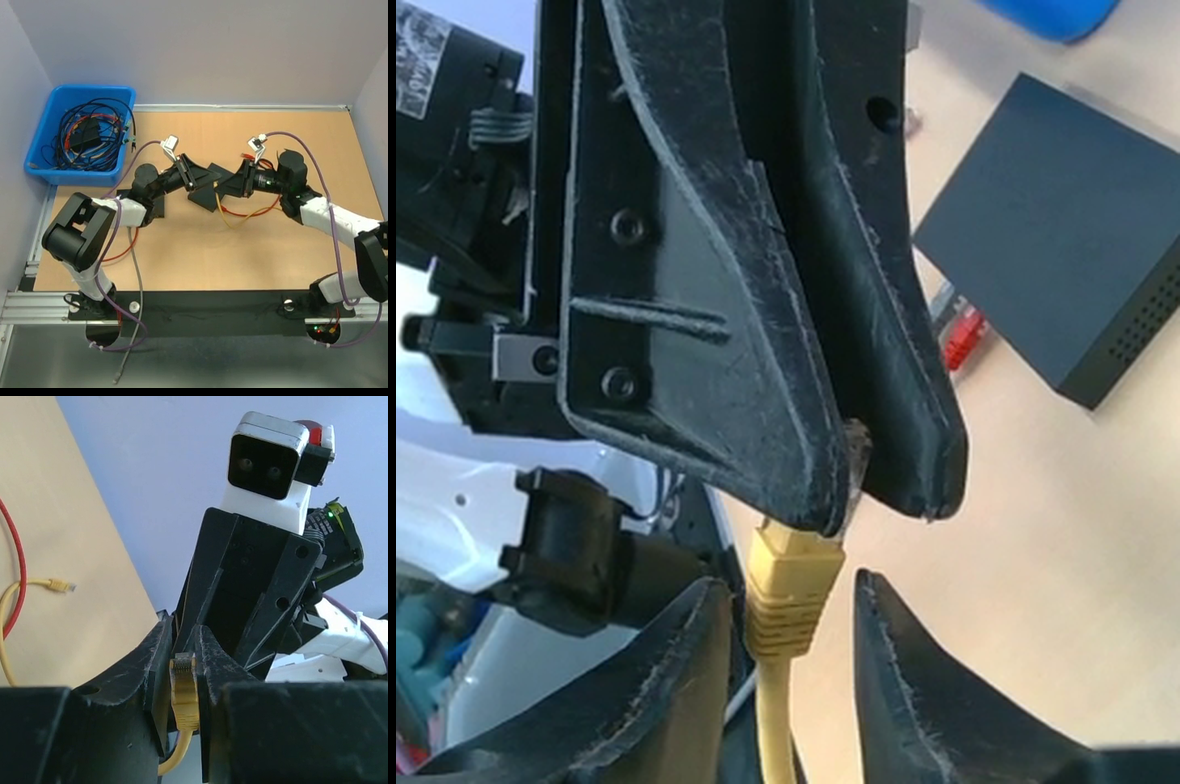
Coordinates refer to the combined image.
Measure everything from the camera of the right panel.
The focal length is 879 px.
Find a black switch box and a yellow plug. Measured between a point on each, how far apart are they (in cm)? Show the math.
Black switch box: pixel (1083, 234), depth ≈ 36.5 cm
Yellow plug: pixel (790, 581), depth ≈ 14.0 cm
Offset in the image plane ≈ 16.5 cm
Depth offset = 36.5 − 14.0 = 22.5 cm
Distance = √(offset in the image plane² + depth offset²) = √(16.5² + 22.5²) = 27.9 cm
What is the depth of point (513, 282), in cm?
26.5
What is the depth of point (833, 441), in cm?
11.5
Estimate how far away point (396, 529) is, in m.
0.444
